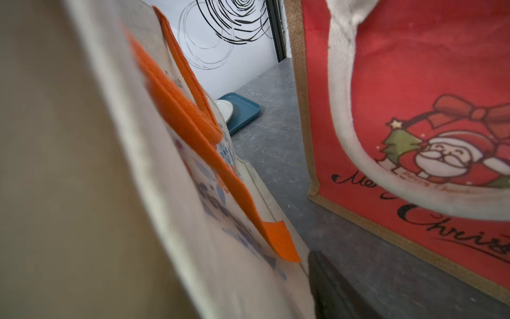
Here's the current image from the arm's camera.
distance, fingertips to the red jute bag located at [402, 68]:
6 in
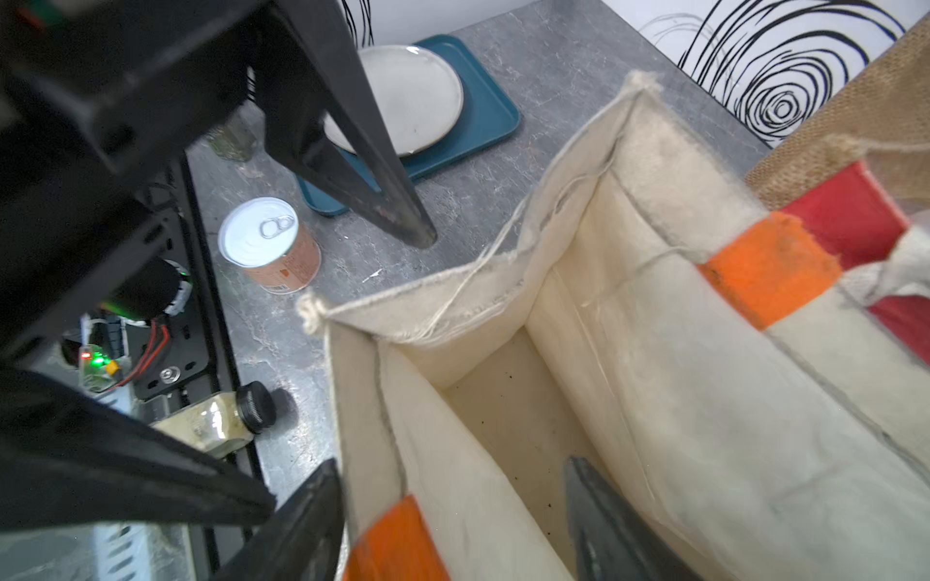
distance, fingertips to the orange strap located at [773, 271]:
5 in
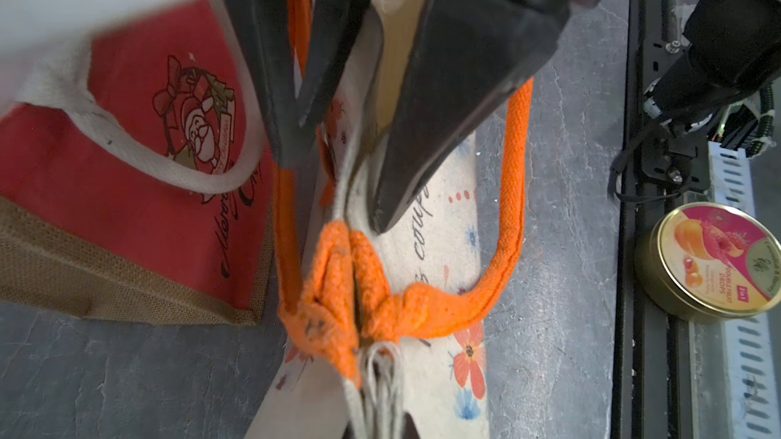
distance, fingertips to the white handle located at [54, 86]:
6 in
